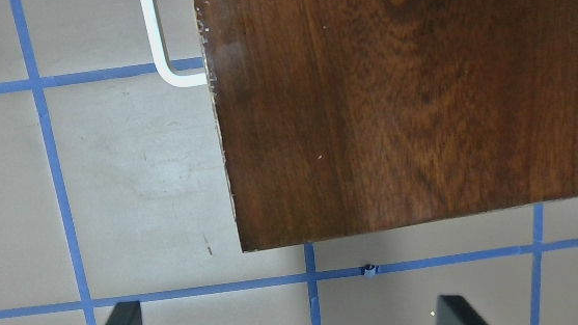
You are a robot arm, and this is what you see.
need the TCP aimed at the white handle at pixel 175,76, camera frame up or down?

Up

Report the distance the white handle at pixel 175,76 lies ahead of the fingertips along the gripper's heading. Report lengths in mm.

151 millimeters

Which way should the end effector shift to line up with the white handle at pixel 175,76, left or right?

Left

